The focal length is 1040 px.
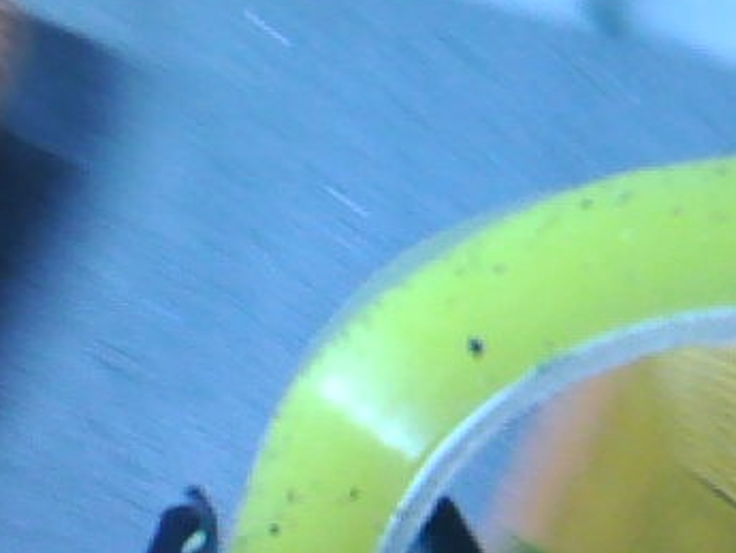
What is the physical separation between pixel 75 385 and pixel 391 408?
33.7 cm

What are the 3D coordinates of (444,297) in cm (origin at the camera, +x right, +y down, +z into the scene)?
(0.6, 0.2, 8.6)

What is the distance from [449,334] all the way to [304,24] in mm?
415

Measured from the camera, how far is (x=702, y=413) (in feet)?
1.174

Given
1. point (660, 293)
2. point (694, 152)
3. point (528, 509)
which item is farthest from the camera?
point (694, 152)

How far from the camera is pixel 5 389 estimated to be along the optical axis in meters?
0.399

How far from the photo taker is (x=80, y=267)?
0.424 metres

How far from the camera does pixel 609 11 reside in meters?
0.475

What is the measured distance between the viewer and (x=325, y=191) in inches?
17.38

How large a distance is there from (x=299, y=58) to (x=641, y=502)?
0.798ft

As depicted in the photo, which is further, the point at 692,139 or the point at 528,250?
the point at 692,139

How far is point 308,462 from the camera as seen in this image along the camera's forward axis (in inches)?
3.44

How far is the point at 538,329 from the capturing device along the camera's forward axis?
0.276 feet

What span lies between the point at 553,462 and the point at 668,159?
17.9 cm

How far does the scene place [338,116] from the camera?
1.503 ft

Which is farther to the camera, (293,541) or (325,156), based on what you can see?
(325,156)

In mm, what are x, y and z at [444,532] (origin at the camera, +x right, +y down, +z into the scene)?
(6, 22, 90)

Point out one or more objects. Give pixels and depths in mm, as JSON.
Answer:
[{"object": "tape", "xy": [542, 317], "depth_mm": 84}]
